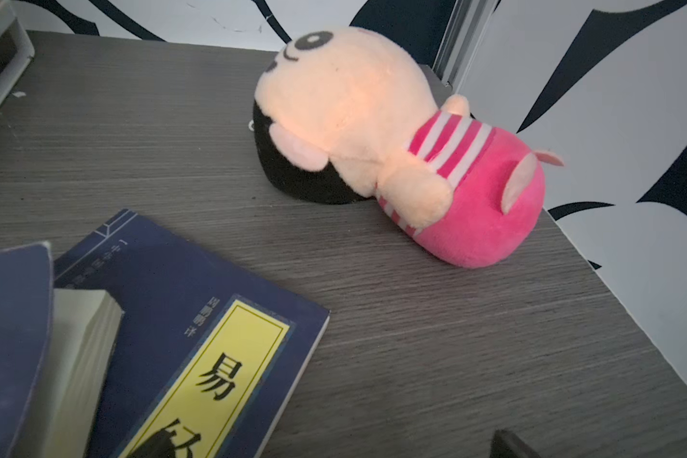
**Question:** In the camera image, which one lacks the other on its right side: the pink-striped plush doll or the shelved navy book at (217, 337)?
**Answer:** The pink-striped plush doll.

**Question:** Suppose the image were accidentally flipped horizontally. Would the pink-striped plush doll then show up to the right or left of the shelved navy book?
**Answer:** Left.

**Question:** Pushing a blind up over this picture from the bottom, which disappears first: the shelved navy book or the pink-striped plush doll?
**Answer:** The shelved navy book.

